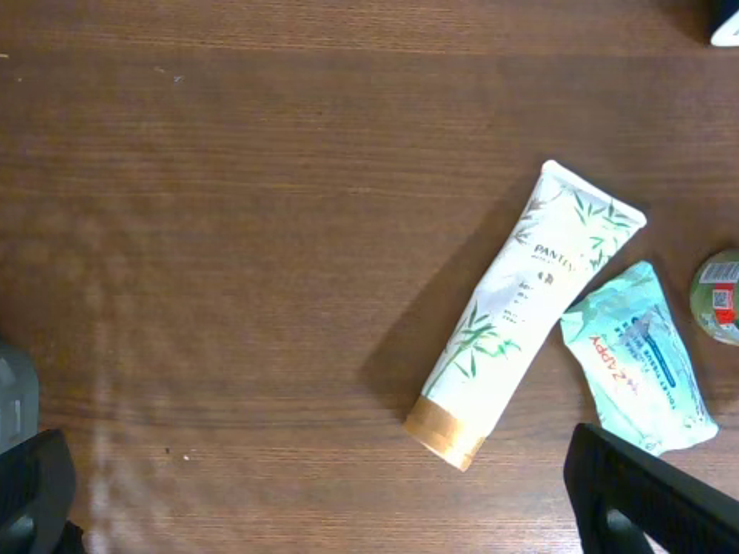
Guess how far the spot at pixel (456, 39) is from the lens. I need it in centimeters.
36.8
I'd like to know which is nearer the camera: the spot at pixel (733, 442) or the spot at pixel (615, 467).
spot at pixel (615, 467)
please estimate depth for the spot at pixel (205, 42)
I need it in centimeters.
35.0
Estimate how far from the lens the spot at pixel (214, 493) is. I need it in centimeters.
34.0
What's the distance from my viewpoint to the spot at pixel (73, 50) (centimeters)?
33.9
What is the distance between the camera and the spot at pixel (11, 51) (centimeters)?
33.5
